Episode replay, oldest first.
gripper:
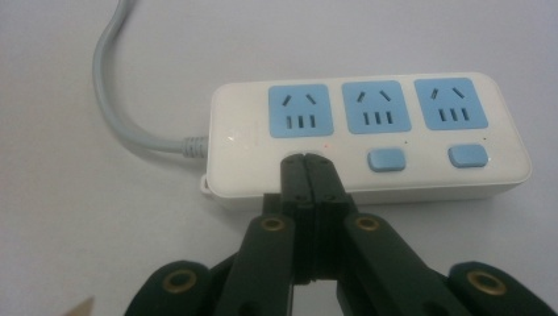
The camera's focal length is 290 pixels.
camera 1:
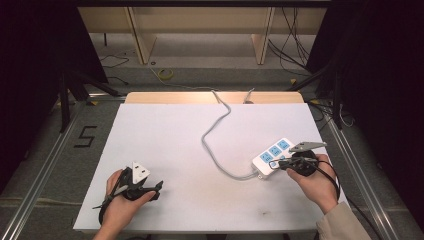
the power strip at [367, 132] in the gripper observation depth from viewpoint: 15 cm
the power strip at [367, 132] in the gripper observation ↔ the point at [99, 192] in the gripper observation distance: 16 cm
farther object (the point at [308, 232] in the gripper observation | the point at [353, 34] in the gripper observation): the point at [353, 34] in the gripper observation
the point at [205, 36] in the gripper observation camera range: 22 cm
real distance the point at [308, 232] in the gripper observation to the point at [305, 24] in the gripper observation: 19 cm
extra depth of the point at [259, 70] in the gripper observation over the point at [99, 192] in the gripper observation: 3 cm
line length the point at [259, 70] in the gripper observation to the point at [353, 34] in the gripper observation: 8 cm
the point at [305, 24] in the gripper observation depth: 22 cm
